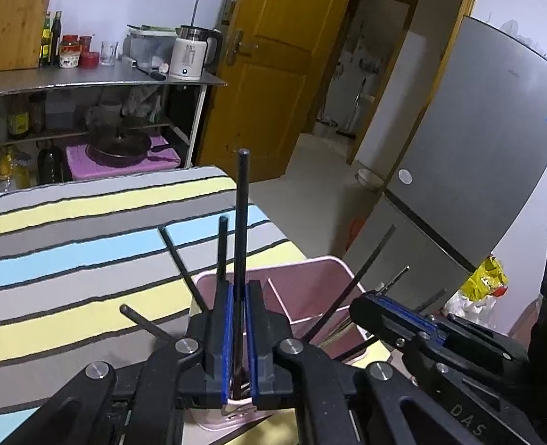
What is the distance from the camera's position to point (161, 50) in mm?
1092

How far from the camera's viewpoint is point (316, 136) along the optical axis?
3.41m

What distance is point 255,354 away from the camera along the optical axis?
0.08 m

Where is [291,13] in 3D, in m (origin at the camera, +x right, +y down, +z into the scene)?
(0.134, -1.122, 1.268)

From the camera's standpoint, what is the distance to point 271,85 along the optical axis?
5.044 ft

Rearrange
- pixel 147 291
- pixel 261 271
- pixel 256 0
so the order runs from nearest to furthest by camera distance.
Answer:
pixel 261 271, pixel 147 291, pixel 256 0

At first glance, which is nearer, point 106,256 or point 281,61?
point 106,256

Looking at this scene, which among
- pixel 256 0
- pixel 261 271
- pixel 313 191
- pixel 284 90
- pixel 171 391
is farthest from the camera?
pixel 313 191

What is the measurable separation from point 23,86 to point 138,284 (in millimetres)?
943

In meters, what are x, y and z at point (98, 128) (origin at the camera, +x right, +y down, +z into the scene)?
(-0.828, -0.448, 1.147)

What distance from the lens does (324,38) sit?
5.093ft

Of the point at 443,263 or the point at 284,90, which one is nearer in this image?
the point at 443,263

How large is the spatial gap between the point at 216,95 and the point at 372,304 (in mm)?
1404

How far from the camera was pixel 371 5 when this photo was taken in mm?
2499

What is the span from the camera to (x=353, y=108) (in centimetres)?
368.8

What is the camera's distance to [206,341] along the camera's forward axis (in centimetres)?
8.2

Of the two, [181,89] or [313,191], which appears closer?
[181,89]

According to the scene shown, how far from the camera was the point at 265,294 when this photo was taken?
253 millimetres

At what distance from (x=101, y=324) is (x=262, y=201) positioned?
5.352 feet

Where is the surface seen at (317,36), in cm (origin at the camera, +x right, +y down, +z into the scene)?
(30.5, -113.8, 150.6)

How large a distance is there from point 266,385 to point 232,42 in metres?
1.44

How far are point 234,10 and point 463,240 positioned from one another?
136.9cm

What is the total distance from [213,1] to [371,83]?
2.89 m
